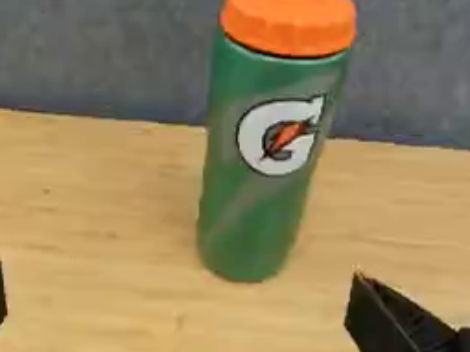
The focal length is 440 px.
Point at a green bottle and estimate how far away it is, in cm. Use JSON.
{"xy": [288, 26], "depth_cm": 20.7}
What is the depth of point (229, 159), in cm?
26.4
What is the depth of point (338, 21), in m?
0.211
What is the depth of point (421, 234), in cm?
37.2
